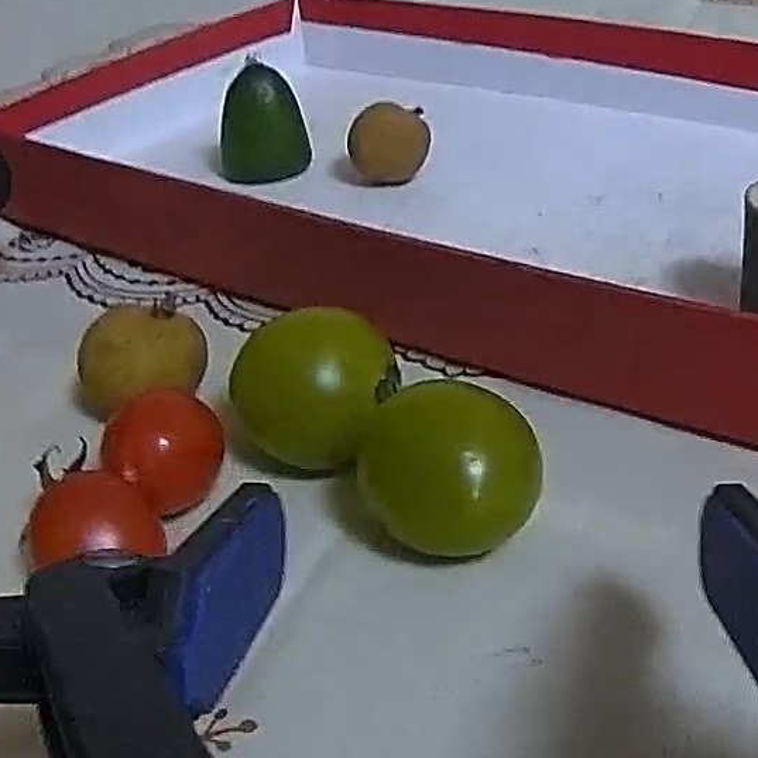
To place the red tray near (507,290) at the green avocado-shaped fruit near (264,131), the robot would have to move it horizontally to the left in the image.
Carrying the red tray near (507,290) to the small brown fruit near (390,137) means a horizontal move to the left in the frame.
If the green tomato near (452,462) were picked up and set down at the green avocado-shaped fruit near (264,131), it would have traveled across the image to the left.
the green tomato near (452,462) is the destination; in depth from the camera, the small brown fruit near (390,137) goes closer
